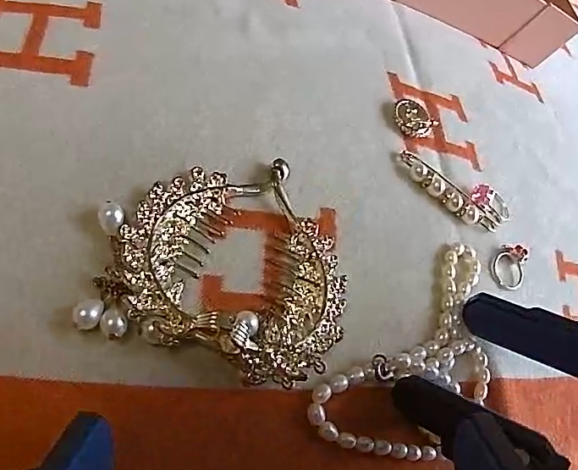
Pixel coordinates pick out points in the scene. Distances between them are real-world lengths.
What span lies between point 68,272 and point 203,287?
4.0 centimetres

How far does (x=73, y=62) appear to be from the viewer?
16.3cm

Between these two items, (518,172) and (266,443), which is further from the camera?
(518,172)

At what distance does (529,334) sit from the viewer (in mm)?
168

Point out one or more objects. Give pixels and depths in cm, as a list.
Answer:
- gold hair comb (221, 279): 15.5 cm

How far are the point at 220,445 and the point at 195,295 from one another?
0.144ft

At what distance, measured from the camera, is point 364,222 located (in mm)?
188

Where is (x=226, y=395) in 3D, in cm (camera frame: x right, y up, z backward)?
(-1.8, -4.5, -14.1)

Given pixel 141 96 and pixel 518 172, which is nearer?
pixel 141 96

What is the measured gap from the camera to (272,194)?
6.89 inches

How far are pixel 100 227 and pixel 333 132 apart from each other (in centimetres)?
9.7

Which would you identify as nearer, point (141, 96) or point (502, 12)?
point (141, 96)

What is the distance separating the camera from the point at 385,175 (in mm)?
202

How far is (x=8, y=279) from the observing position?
127mm

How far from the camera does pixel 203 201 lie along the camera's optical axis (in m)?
0.162

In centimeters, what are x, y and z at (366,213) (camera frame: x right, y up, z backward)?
(2.8, 0.8, -19.0)

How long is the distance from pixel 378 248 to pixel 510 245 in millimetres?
77

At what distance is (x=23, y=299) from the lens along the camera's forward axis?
12.7cm
